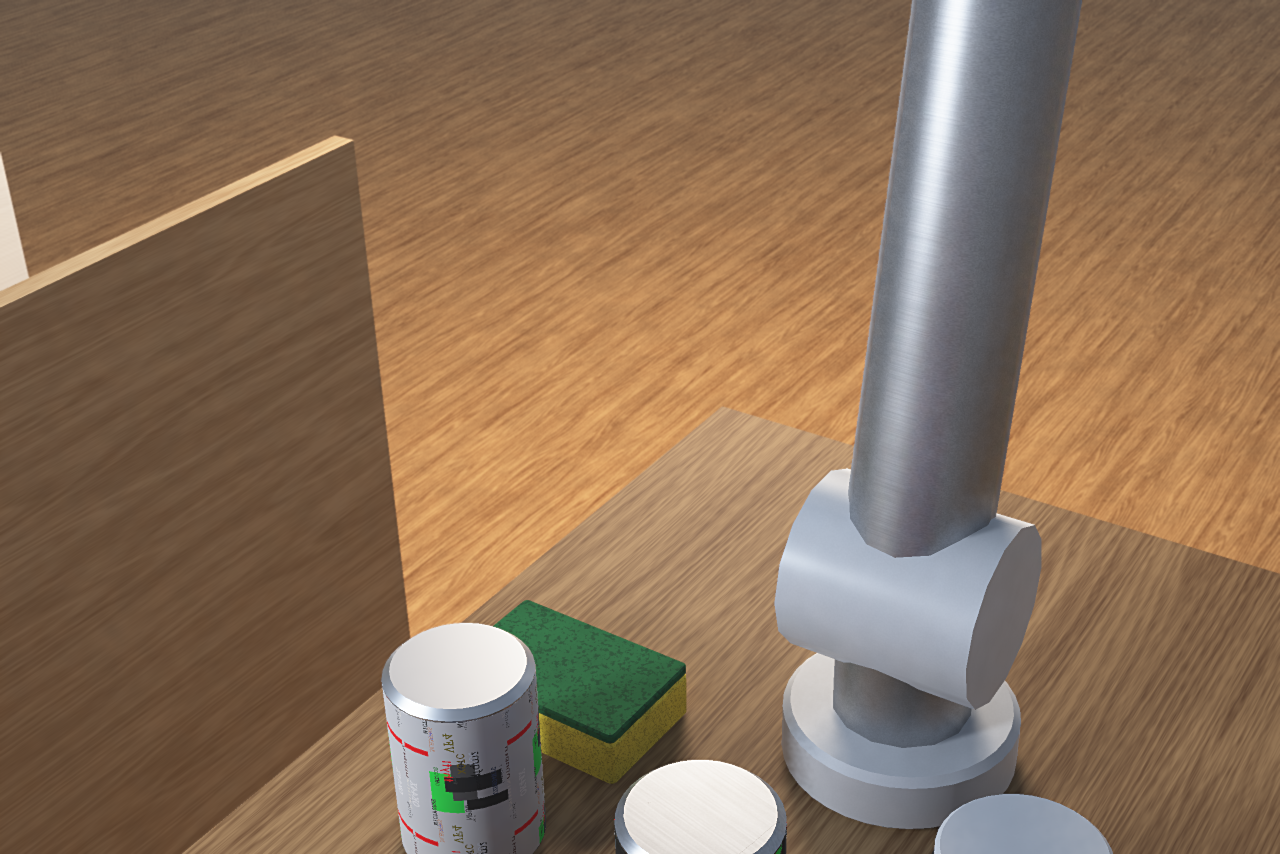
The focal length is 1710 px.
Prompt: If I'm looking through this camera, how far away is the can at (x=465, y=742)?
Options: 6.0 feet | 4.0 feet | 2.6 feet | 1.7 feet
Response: 2.6 feet

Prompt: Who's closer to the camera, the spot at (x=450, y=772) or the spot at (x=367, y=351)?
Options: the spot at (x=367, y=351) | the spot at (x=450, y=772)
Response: the spot at (x=450, y=772)

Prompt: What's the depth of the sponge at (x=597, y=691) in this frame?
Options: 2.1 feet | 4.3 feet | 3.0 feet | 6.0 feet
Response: 3.0 feet

